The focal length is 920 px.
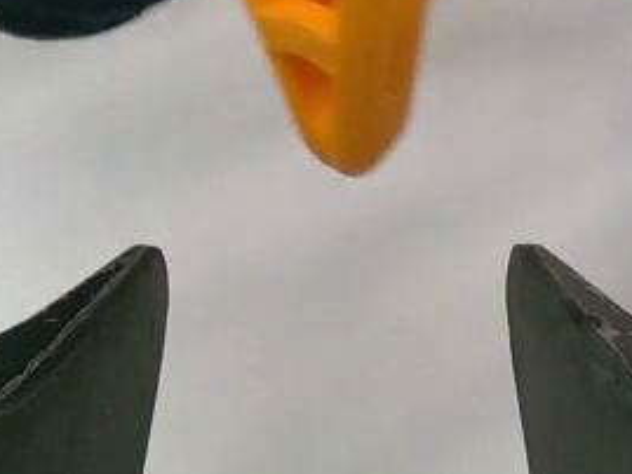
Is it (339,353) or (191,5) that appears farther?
(191,5)

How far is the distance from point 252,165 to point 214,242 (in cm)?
5.5

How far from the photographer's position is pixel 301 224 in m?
0.51

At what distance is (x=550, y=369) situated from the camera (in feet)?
0.40

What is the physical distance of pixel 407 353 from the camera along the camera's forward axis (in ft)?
1.58

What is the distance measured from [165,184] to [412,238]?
0.14 m

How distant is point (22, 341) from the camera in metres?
0.10

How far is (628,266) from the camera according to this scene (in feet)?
1.70

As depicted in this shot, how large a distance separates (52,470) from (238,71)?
0.48 meters

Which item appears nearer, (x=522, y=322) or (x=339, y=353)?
(x=522, y=322)

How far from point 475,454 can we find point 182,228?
0.630 ft

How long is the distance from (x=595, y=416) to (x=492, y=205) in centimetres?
44.0

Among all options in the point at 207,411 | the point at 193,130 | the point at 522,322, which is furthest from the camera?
the point at 193,130

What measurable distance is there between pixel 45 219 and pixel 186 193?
0.08 meters

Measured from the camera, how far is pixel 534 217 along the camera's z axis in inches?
20.86

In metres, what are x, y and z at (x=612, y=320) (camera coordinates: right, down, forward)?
(0.035, 0.010, 0.110)

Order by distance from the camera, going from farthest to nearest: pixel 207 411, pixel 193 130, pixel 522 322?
1. pixel 193 130
2. pixel 207 411
3. pixel 522 322

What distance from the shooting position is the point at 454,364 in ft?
1.58

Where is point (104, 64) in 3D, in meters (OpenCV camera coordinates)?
(-0.127, -0.105, 0.554)

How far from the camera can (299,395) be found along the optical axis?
1.528 feet

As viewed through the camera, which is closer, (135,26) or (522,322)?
(522,322)

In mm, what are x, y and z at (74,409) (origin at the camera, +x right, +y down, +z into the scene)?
(-26, 18, 102)

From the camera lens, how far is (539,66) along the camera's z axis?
58.7cm
